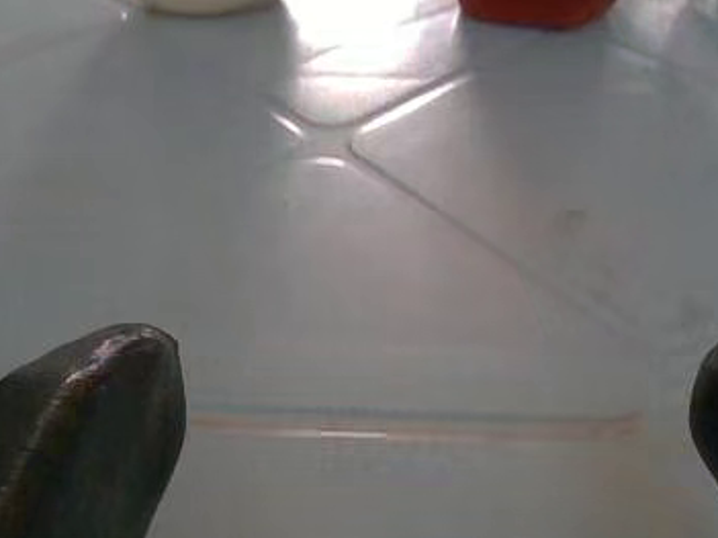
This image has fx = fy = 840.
How far back from the lens is the point at (541,133)?

Approx. 0.211 meters

What distance separates the point at (416,536) from the camera?

Approx. 0.116 meters

What is the Euclidean distance between the point at (344,453) and the point at (416,536)?

Approx. 0.019 meters

Is the point at (344,453) or the point at (156,219) the nearer one?

The point at (344,453)

Camera distance of the point at (193,37)?

Approx. 0.270 meters

